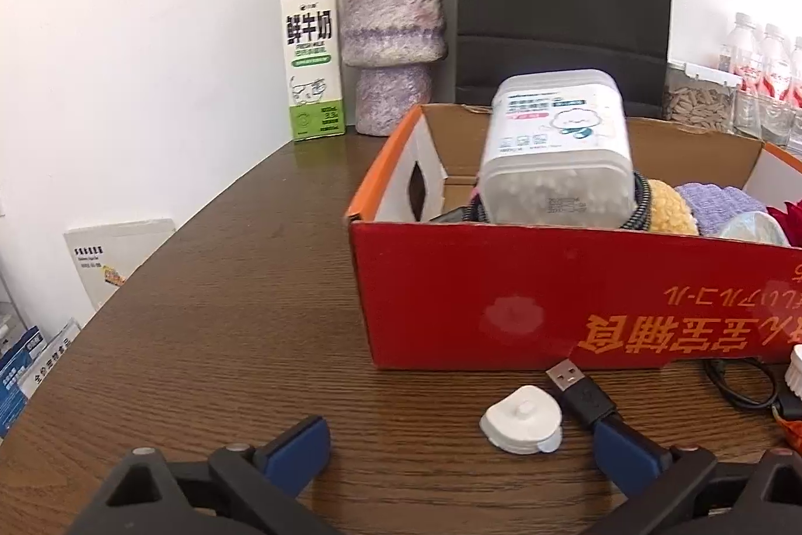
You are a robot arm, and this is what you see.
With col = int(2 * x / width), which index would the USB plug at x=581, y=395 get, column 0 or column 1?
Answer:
column 1
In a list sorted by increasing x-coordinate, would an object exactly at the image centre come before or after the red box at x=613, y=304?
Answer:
before
